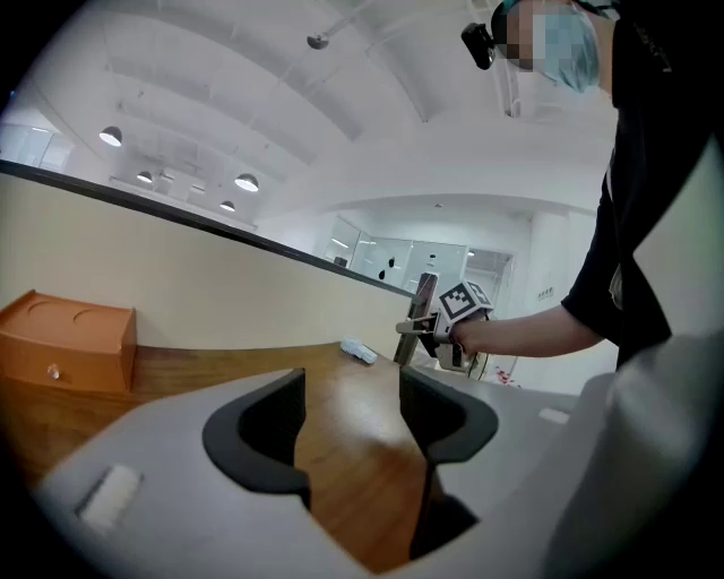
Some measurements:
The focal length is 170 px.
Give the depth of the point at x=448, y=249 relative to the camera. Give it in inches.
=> 133.2 in or so.
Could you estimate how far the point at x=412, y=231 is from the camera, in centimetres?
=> It's 385.1 cm away.
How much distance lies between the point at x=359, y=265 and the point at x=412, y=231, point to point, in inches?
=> It's about 65.1 in.
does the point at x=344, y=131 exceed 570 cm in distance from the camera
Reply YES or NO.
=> NO
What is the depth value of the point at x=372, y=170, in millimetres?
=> I'd say 2402 mm.
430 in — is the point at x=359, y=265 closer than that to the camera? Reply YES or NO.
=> YES
